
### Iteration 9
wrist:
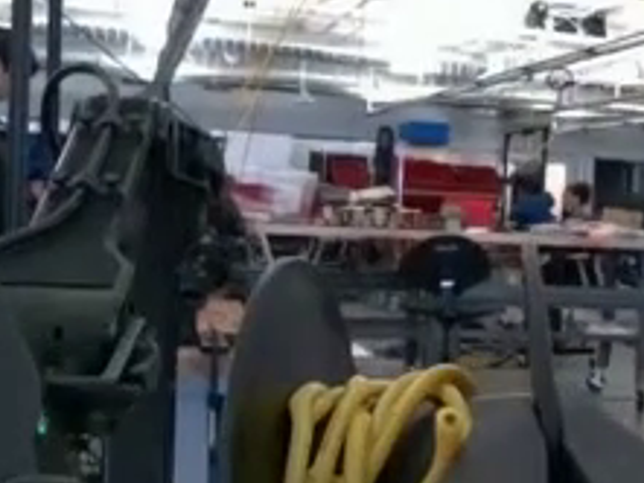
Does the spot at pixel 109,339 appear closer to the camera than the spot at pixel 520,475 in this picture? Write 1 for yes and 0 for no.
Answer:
0
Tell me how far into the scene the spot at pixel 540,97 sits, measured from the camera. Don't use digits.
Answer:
Five hundred seventy-nine centimetres
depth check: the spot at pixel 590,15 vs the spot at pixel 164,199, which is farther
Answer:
The spot at pixel 590,15
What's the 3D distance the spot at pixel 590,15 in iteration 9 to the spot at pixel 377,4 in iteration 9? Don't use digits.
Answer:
One hundred thirty centimetres

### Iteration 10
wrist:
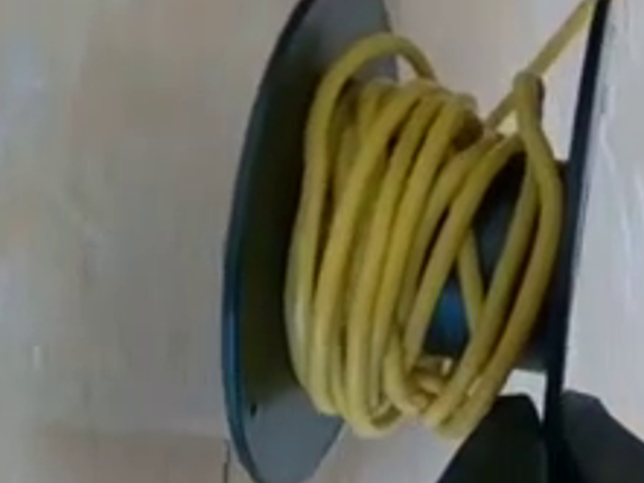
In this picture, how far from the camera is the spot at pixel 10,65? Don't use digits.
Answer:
Fifteen centimetres
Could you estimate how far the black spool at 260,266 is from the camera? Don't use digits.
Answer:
Ten centimetres
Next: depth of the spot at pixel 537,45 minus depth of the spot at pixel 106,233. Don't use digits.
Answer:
Five centimetres
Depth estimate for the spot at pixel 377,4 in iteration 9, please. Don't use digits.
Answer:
Five hundred seventy-four centimetres
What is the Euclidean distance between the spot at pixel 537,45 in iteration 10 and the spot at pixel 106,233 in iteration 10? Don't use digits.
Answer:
Ten centimetres
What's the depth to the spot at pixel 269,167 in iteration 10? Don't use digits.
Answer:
Eleven centimetres
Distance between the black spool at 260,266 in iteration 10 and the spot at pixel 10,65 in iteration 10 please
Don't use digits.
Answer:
Six centimetres
